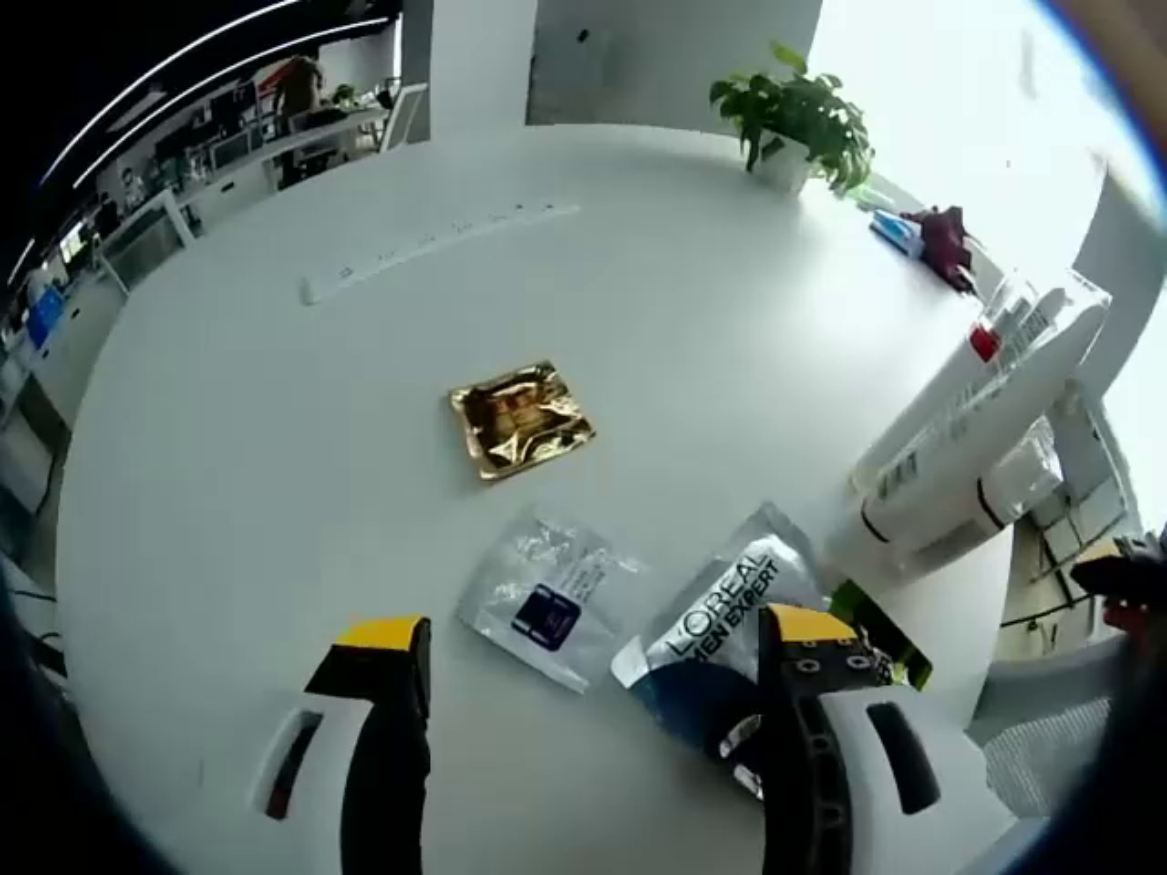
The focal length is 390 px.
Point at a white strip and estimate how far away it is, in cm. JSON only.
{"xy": [438, 237], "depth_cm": 32.5}
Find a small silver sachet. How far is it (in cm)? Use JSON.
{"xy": [547, 598], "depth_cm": 15.3}
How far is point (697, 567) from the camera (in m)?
0.167
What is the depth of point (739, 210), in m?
0.475
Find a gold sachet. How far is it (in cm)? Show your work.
Pixel: (520, 418)
Opposite edges: (463, 440), (573, 400)
Size in pixels = √((573 - 463)² + (440 - 400)²) = 117 px
Physical size ≈ 6.4 cm
Depth = focal length × physical size / size in pixels = 390 × 6.4 / 117 = 21.3 cm
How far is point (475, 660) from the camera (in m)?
0.134
